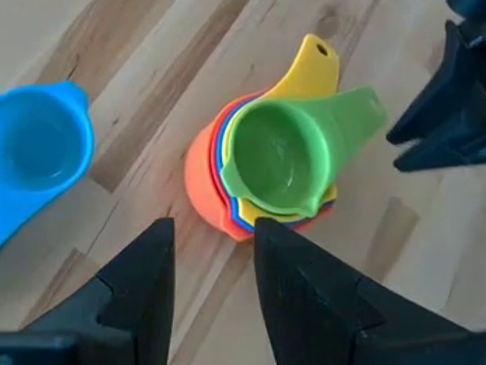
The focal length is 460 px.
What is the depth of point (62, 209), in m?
0.276
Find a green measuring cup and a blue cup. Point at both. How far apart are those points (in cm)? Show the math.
Green measuring cup: pixel (295, 138), depth ≈ 28.0 cm
Blue cup: pixel (27, 162), depth ≈ 27.1 cm
Offset across the image ≈ 16.3 cm
Depth offset = 28.0 − 27.1 = 0.9 cm
Distance = √(offset across the image² + depth offset²) = √(16.3² + 0.9²) = 16.3 cm
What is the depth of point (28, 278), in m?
0.262
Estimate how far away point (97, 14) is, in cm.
31.0
